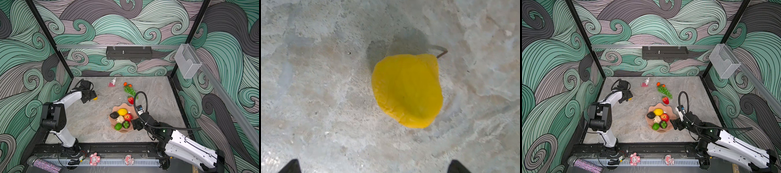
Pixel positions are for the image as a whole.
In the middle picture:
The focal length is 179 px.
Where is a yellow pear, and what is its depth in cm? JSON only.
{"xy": [407, 90], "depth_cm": 12.0}
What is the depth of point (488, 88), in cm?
18.5
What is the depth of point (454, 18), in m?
0.176
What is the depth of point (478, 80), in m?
0.183
